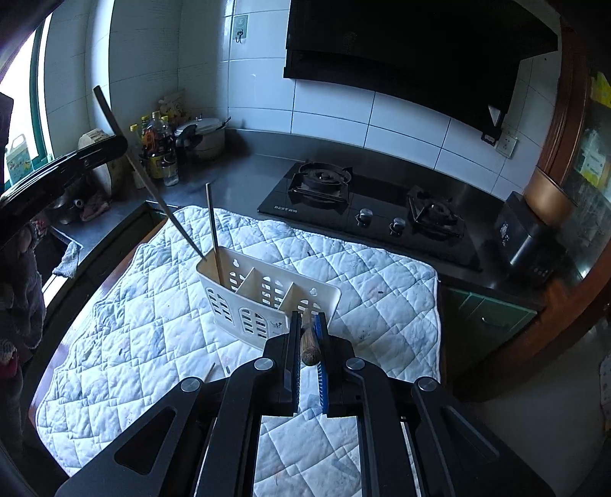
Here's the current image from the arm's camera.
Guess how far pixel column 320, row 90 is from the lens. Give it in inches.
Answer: 30.6 inches
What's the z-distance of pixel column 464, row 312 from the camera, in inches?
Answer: 25.3 inches
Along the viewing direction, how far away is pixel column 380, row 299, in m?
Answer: 0.471 metres
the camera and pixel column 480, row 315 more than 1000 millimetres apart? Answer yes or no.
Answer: no
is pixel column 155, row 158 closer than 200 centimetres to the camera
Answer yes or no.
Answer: yes
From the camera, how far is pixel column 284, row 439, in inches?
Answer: 10.6 inches
